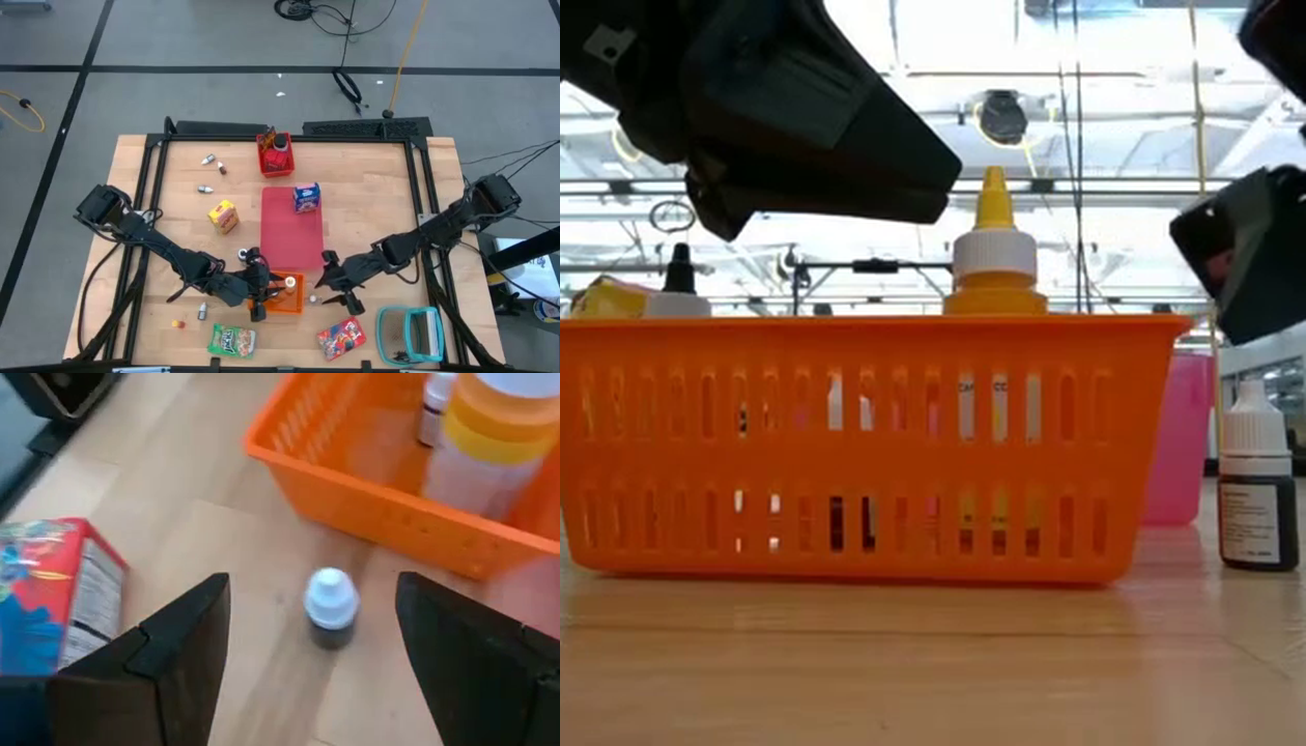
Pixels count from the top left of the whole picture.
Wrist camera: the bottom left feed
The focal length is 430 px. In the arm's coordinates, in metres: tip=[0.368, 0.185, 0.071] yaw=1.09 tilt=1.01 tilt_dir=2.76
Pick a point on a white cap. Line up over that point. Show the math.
White cap: at (329, 606)
Going straight down, the gripper lands at: (324, 671)
Offset right in the image ≈ 0.004 m
Offset up in the image ≈ 0.008 m
Image right, in the arm's axes = (cos(yaw), sin(yaw)) = (cos(1.09), sin(1.09)) = (0.462, 0.887)
Image up, in the arm's axes = (-sin(yaw), cos(yaw)) = (-0.887, 0.462)
Move = offset right · image right + offset up · image up = 0.004 · (0.462, 0.887) + 0.008 · (-0.887, 0.462) = (-0.005, 0.007) m
Target = tip + move = (0.368, 0.185) + (-0.005, 0.007) = (0.363, 0.192) m
Distance to move = √((-0.005)² + 0.007²) = 0.009 m
Lined up already (within 0.02 m)? 0.009 < 0.02, so yes
